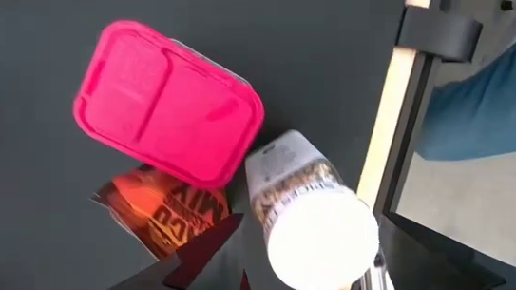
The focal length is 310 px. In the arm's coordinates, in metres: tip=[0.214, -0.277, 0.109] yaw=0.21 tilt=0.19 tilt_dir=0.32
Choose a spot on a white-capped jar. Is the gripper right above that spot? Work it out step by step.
White-capped jar: at (319, 223)
Spot straight below the gripper: (304, 220)
Gap right in the picture ≈ 0.006 m
Gap up in the picture ≈ -0.002 m
Picture right, in the arm's axes = (cos(yaw), sin(yaw)) = (cos(0.21), sin(0.21)) = (0.978, 0.208)
Picture up, in the arm's axes = (-sin(yaw), cos(yaw)) = (-0.208, 0.978)
Move = gap right × picture right + gap up × picture up = 0.006 × (0.978, 0.208) + (-0.002) × (-0.208, 0.978) = (0.006, -0.001) m
Target = tip + move = (0.214, -0.277) + (0.006, -0.001) = (0.220, -0.278) m
Distance to move = √(0.006² + (-0.001)²) = 0.006 m
Lined up (within 0.02 m)? 0.006 < 0.02, so yes
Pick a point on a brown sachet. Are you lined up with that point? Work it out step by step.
Brown sachet: at (165, 210)
Spot straight below the gripper: (304, 220)
Gap right in the picture ≈ -0.055 m
Gap up in the picture ≈ -0.004 m
Picture right, in the arm's axes = (cos(yaw), sin(yaw)) = (cos(0.21), sin(0.21)) = (0.978, 0.208)
Picture up, in the arm's axes = (-sin(yaw), cos(yaw)) = (-0.208, 0.978)
Move = gap right × picture right + gap up × picture up = -0.055 × (0.978, 0.208) + (-0.004) × (-0.208, 0.978) = (-0.053, -0.015) m
Target = tip + move = (0.214, -0.277) + (-0.053, -0.015) = (0.161, -0.292) m
Distance to move = √((-0.053)² + (-0.015)²) = 0.055 m
Lined up (within 0.02 m)? 0.055 ≥ 0.02, so no
